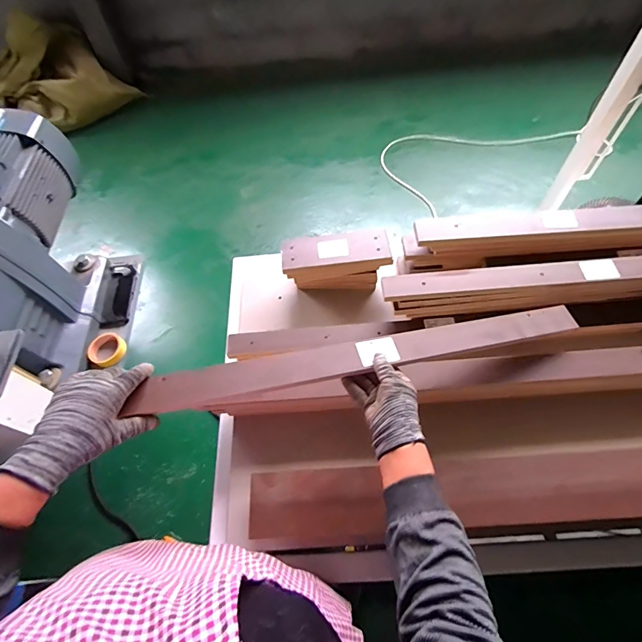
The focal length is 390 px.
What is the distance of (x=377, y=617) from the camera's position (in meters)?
0.597

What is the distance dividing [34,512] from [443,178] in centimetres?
238.5

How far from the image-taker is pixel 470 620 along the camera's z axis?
0.354 m

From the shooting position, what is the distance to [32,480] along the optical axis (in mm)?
387

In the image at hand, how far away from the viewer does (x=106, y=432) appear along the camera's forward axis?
0.449 metres

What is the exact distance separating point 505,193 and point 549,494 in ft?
6.511

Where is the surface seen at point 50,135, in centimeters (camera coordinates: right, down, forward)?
(-76.6, -52.5, 109.5)

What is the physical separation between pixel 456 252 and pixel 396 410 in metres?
0.449

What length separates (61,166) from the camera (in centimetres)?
111.7

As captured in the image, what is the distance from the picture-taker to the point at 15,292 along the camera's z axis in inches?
34.90

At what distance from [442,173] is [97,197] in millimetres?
2067

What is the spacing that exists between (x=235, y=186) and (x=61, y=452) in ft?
6.777

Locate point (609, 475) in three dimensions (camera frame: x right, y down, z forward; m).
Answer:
(0.472, 0.253, 0.634)

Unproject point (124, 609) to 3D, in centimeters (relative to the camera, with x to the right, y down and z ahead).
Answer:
(-13.9, 20.5, 27.5)

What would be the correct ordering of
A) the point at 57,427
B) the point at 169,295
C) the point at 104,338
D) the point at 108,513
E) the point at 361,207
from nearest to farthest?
the point at 57,427 < the point at 104,338 < the point at 108,513 < the point at 169,295 < the point at 361,207

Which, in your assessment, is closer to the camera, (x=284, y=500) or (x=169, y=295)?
(x=284, y=500)

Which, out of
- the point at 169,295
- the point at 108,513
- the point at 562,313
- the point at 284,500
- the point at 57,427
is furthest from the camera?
the point at 169,295

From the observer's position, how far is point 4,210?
0.938m

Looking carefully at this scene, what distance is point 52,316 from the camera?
987mm

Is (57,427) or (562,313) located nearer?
(57,427)

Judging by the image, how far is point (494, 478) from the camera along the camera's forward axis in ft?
2.054

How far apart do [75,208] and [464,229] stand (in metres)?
2.308

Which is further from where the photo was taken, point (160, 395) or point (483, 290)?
point (483, 290)
